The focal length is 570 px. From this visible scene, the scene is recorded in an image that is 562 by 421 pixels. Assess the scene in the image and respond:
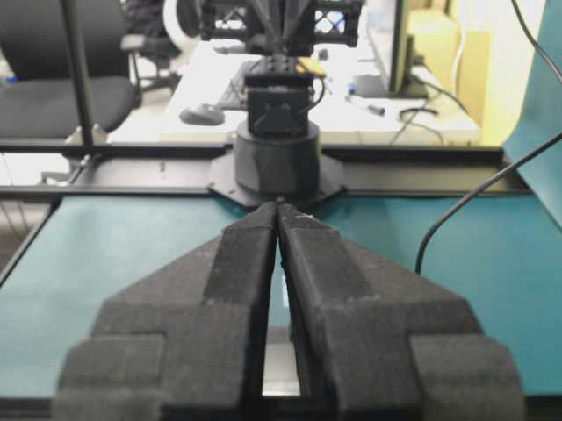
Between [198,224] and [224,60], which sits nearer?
[198,224]

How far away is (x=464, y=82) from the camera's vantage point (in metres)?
1.793

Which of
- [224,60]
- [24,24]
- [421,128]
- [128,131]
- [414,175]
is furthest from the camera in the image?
[128,131]

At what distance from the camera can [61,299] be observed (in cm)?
59.0

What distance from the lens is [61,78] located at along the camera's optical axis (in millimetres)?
2164

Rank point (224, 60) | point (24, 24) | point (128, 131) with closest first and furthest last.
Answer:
point (224, 60)
point (24, 24)
point (128, 131)

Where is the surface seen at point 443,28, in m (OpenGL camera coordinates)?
(0.519, 0.590, -1.775)

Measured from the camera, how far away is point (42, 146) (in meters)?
0.894

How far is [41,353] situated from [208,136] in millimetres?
574

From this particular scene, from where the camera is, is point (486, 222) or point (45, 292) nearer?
point (45, 292)

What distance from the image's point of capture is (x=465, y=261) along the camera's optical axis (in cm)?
68.3

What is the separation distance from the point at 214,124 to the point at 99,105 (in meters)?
1.016

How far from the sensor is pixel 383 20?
47.04 inches

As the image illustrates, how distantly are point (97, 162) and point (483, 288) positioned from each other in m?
0.587

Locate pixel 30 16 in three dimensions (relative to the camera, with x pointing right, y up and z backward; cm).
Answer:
(-87.4, 71.3, -201.1)

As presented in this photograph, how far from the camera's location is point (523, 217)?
2.569 feet

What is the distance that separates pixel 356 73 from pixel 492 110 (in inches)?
22.58

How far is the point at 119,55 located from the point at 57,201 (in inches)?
59.48

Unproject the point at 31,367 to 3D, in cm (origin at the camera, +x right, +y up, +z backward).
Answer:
(-21.8, -13.4, -50.5)

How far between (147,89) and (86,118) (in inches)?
92.30

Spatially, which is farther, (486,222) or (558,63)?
(486,222)

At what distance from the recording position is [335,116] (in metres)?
1.144

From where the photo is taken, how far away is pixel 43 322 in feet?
1.829
